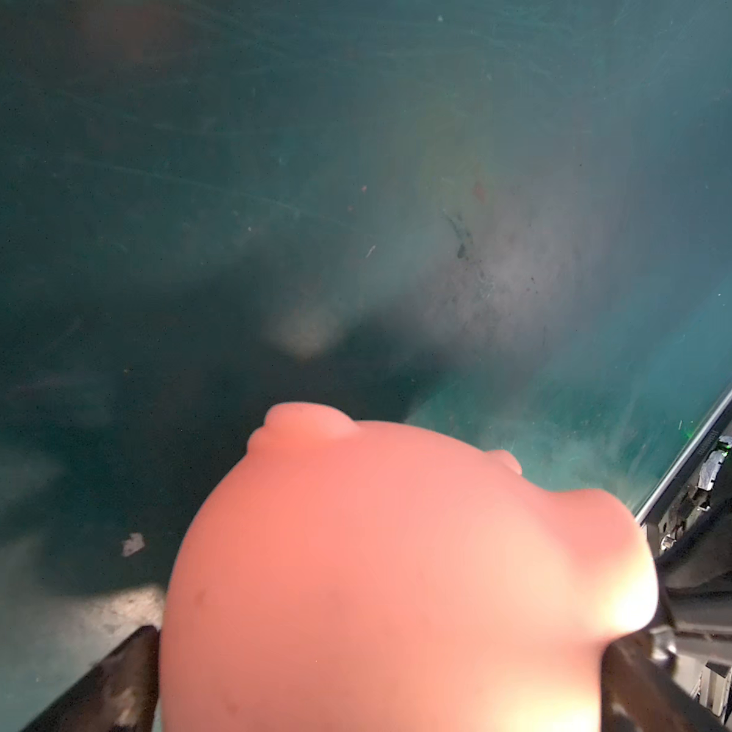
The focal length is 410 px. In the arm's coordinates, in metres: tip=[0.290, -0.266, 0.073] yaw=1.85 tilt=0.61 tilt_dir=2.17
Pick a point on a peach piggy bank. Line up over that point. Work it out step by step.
Peach piggy bank: pixel (395, 590)
Spot straight below the gripper: (372, 612)
Gap right in the image ≈ -0.006 m (measured in the arm's xy plane; from this camera angle, the point appears right of the landing spot)
Gap up in the image ≈ 0.020 m
Image right, in the arm's axes = (cos(yaw), sin(yaw)) = (cos(1.85), sin(1.85)) = (-0.276, 0.961)
Image up, in the arm's axes = (-sin(yaw), cos(yaw)) = (-0.961, -0.276)
Move = gap right × image right + gap up × image up = -0.006 × (-0.276, 0.961) + 0.020 × (-0.961, -0.276) = (-0.018, -0.011) m
Target = tip + move = (0.290, -0.266) + (-0.018, -0.011) = (0.272, -0.277) m
Length of the move = √((-0.018)² + (-0.011)²) = 0.021 m
Already lined up (within 0.02 m)? 0.021 ≥ 0.02, so no
